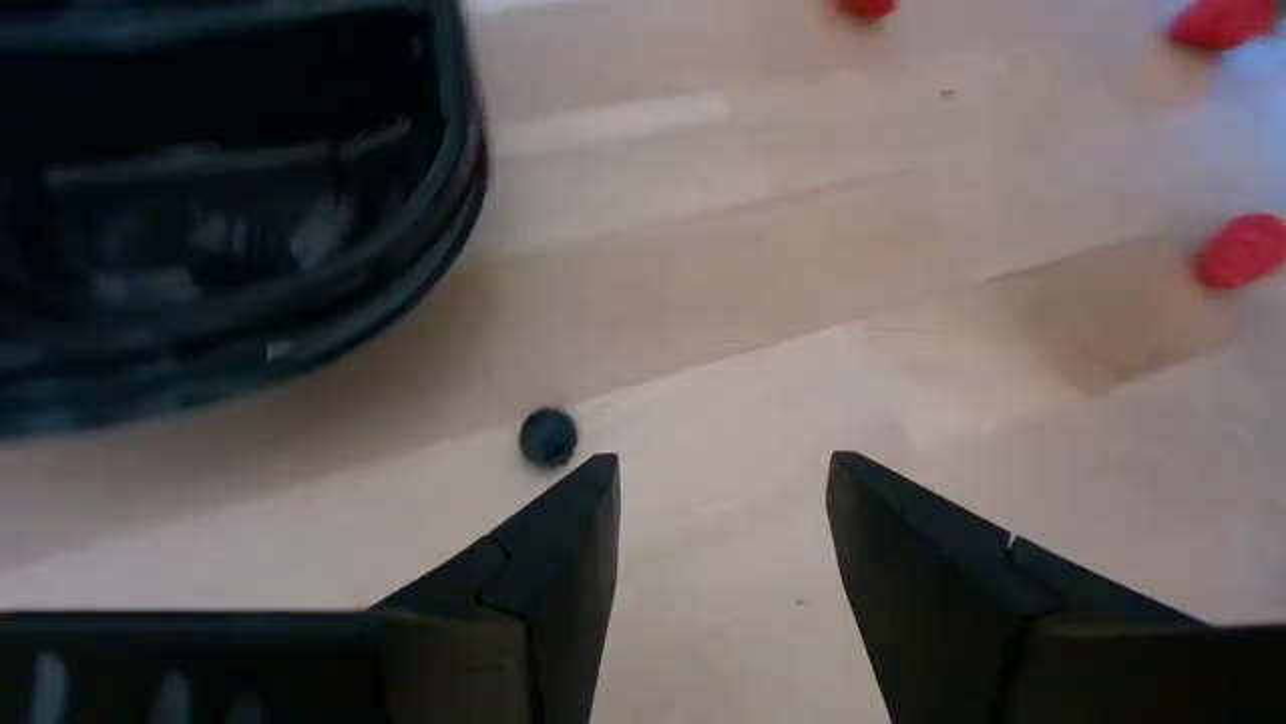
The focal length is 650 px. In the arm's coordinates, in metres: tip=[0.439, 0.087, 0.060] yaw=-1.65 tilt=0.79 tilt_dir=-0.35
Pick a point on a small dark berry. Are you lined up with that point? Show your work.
Small dark berry: at (547, 435)
Where the gripper would land if lowered straight down: (624, 538)
Error right in the image ≈ -0.022 m
Error up in the image ≈ 0.025 m
Image right, in the arm's axes = (cos(yaw), sin(yaw)) = (cos(-1.65), sin(-1.65)) = (-0.079, -0.997)
Image up, in the arm's axes = (-sin(yaw), cos(yaw)) = (0.997, -0.079)
Move = error right × image right + error up × image up = -0.022 × (-0.079, -0.997) + 0.025 × (0.997, -0.079) = (0.027, 0.020) m
New position = tip + move = (0.439, 0.087) + (0.027, 0.020) = (0.466, 0.107) m
Distance to move = √(0.027² + 0.020²) = 0.034 m
Lined up (within 0.02 m)? 0.034 ≥ 0.02, so no
